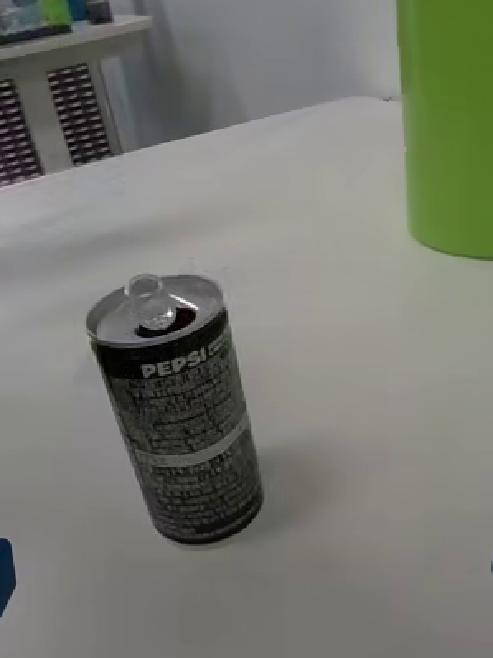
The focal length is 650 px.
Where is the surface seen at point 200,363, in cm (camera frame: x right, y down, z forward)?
(-1.6, 1.2, 22.9)

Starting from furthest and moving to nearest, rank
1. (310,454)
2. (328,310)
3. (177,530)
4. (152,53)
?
(152,53)
(328,310)
(310,454)
(177,530)

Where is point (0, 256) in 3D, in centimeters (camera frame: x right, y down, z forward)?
(-23.6, -6.9, 63.0)

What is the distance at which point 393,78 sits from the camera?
916mm

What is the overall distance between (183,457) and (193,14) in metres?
1.609

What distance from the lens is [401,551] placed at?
249mm

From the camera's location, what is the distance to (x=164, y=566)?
262mm

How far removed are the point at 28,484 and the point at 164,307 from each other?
143 millimetres

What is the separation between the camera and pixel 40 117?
5.254 ft

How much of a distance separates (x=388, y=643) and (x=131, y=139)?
118.06 inches

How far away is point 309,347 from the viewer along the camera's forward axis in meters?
0.393

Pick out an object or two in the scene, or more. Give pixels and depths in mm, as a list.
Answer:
- can (178, 409): 233 mm

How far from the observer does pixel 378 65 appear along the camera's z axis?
0.943 metres

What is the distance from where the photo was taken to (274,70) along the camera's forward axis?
1284mm

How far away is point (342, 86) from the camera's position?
1.062 meters

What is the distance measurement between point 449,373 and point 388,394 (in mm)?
38

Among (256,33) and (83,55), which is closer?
(256,33)
